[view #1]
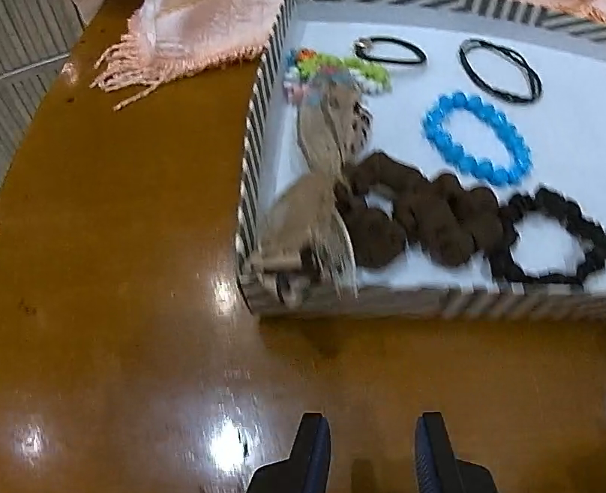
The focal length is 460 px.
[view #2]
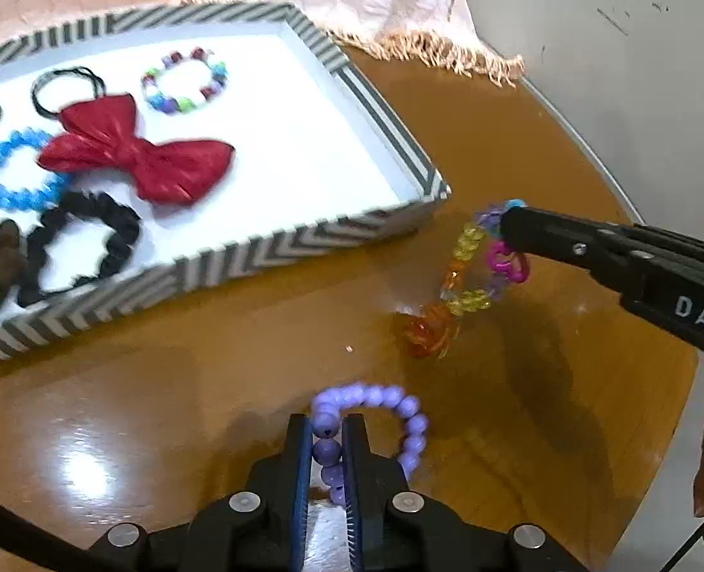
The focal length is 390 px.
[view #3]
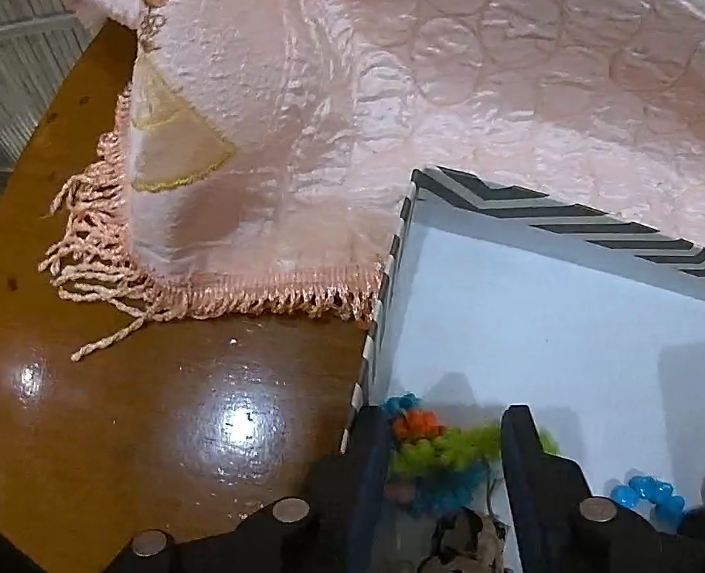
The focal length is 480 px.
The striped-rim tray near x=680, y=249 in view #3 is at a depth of 0.142 m.
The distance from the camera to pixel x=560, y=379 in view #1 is 0.178 m.
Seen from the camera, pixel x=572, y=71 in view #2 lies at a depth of 0.407 m.
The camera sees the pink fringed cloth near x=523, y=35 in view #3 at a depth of 0.153 m.
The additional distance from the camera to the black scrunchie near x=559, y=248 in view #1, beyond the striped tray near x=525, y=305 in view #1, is 0.037 m.
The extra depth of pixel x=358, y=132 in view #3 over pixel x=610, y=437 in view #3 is 0.032 m.
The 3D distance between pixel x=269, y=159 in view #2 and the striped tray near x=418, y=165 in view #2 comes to 0.087 m.
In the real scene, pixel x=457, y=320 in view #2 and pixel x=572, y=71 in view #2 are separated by 0.436 m, point to point.
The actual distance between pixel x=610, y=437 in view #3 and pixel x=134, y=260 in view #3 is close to 0.188 m.
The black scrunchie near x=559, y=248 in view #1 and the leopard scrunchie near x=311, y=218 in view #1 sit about 0.137 m from each other.
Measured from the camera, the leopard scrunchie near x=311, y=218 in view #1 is 0.157 m away.
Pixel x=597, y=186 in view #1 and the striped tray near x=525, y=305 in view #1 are 0.115 m apart.
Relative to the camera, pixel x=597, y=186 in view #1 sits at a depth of 0.229 m.
